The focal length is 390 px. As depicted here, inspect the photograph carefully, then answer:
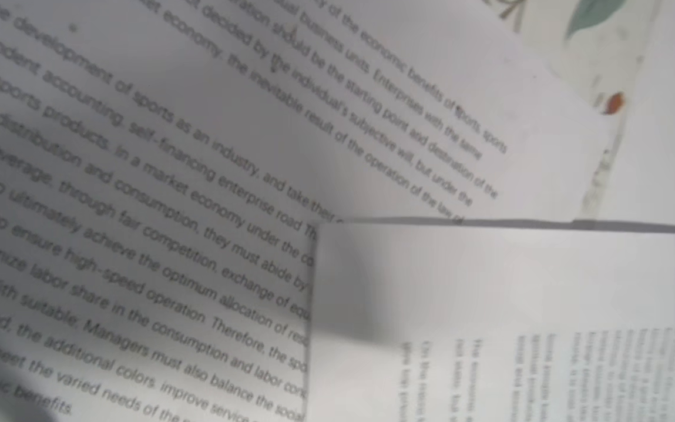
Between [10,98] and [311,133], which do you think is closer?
[10,98]

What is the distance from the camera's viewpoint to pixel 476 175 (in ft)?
0.43

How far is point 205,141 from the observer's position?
95 mm

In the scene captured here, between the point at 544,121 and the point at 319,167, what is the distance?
78 millimetres

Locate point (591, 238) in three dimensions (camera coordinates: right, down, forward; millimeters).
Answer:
(84, 10, 155)

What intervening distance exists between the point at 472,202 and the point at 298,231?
0.186 ft

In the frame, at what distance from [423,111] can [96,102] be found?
0.09 meters

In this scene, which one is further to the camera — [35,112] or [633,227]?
[633,227]

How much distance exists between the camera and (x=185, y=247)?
93mm

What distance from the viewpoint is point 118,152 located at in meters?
0.09

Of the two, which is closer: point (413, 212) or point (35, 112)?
point (35, 112)

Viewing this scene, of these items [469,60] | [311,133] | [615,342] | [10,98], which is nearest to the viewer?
[10,98]

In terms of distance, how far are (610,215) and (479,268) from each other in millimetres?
56

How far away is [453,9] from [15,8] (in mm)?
112

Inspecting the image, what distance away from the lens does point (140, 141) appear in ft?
0.29

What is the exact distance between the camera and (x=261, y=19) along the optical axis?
10.0 cm

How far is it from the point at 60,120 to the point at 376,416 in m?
0.11

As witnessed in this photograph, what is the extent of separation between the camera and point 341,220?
0.11 m

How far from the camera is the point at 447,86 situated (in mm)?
126

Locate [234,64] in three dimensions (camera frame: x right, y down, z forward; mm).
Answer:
(-26, -34, 98)

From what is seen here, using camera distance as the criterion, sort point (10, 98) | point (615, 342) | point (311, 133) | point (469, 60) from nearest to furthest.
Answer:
point (10, 98)
point (311, 133)
point (469, 60)
point (615, 342)

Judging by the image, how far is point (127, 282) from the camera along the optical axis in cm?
8.7

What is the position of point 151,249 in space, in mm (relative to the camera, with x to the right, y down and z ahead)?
(-45, 9, 89)
